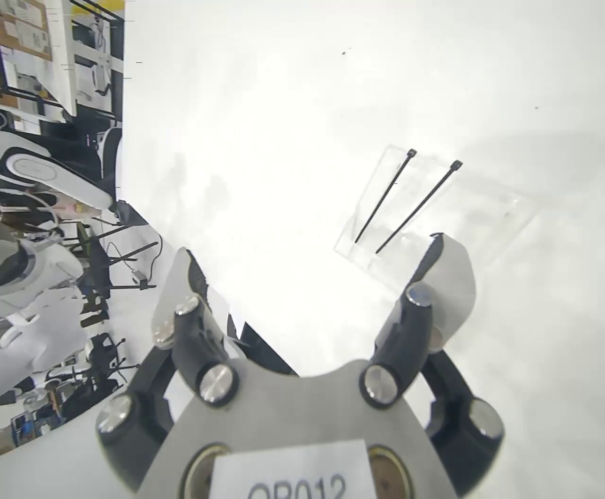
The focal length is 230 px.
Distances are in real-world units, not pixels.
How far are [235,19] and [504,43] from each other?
0.296 metres

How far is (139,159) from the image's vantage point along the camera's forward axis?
0.480 m

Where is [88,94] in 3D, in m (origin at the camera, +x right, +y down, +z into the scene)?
(-2.338, -1.524, 2.217)

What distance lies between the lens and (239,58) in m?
0.272

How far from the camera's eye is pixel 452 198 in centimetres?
16.8

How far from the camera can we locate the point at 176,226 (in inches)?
16.69

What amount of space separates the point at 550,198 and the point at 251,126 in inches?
11.56

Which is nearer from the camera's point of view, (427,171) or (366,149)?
(427,171)

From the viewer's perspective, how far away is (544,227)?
14.2cm

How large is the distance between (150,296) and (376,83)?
10.606ft

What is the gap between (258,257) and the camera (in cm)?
30.0

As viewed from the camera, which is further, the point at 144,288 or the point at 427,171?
the point at 144,288

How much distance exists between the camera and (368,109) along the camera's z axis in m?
0.194

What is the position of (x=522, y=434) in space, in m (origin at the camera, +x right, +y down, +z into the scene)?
(0.162, 0.148, 0.159)

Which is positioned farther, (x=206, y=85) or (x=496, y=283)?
(x=206, y=85)

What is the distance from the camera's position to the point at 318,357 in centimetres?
25.9

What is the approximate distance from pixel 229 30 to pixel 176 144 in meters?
0.204
